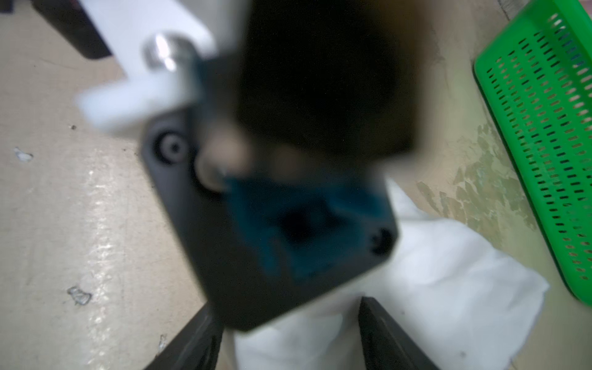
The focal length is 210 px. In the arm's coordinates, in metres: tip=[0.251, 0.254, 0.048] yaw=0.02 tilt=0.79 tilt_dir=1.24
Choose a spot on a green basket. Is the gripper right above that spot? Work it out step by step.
Green basket: pixel (533, 68)
Where the gripper would land: (272, 284)
Gap right in the picture ≈ 0.264 m
Gap up in the picture ≈ 0.195 m
Picture right, in the arm's axes = (cos(yaw), sin(yaw)) = (cos(0.02), sin(0.02)) = (1.000, 0.020)
Picture up, in the arm's axes = (-sin(yaw), cos(yaw)) = (-0.020, 1.000)
Move = gap right × picture right + gap up × picture up = 0.264 × (1.000, 0.020) + 0.195 × (-0.020, 1.000) = (0.260, 0.200) m
Goal = tip + move = (0.251, 0.254) + (0.260, 0.200) = (0.511, 0.454) m
Length of the move = √(0.260² + 0.200²) = 0.328 m
Lined up (within 0.02 m)? 0.328 ≥ 0.02, so no
